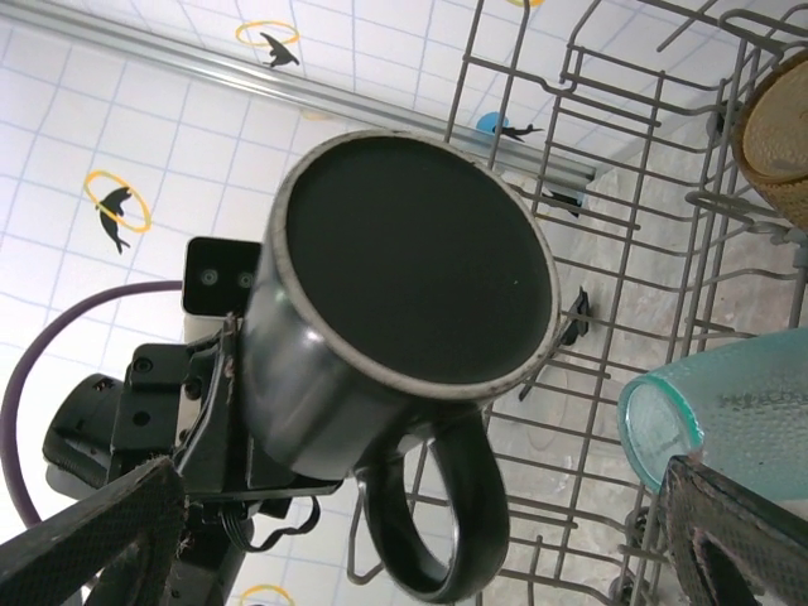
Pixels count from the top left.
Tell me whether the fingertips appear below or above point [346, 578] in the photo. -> In the photo, the fingertips are above point [346, 578].
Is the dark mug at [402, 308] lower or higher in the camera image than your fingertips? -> The dark mug at [402, 308] is higher in the camera image.
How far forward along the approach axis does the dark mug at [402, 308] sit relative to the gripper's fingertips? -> 3.2 centimetres or so.
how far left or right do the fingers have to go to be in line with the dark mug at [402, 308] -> Maybe 0.4 centimetres to the left.
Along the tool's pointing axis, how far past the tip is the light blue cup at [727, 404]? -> Estimated 9.0 centimetres.
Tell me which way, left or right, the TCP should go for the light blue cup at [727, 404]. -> Should be right.
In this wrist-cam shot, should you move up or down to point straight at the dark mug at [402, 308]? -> Up, in its own frame.
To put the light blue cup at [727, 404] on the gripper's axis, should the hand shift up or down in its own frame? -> Move down.
